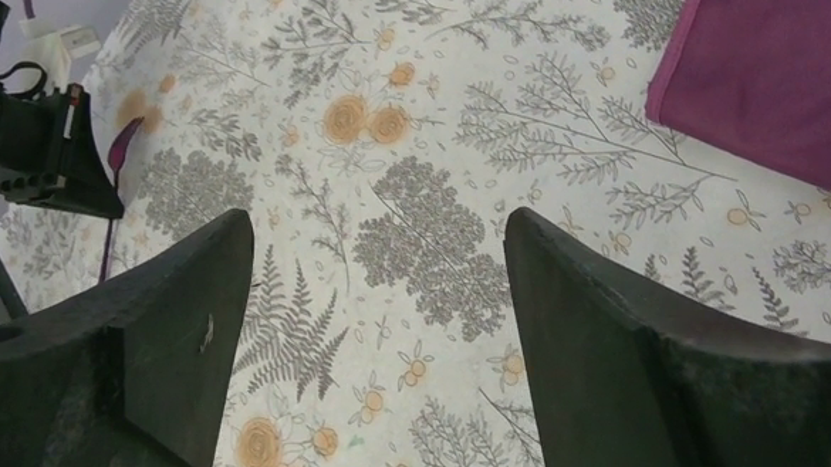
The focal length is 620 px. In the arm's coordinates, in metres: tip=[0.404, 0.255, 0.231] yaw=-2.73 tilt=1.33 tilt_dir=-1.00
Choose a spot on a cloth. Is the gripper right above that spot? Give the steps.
Cloth: pixel (803, 81)
Going straight down, the gripper lands at: (609, 323)
Offset right in the image ≈ 0.111 m
Offset up in the image ≈ 0.101 m
Image right, in the arm's axes = (cos(yaw), sin(yaw)) = (cos(-2.73), sin(-2.73)) = (-0.916, -0.400)
Image up, in the arm's axes = (-sin(yaw), cos(yaw)) = (0.400, -0.916)
Move = offset right × image right + offset up × image up = 0.111 × (-0.916, -0.400) + 0.101 × (0.400, -0.916) = (-0.061, -0.137) m
Goal = tip + move = (0.404, 0.255) + (-0.061, -0.137) = (0.343, 0.118) m
Length of the move = √((-0.061)² + (-0.137)²) = 0.150 m
Lined up (within 0.02 m)? 0.150 ≥ 0.02, so no
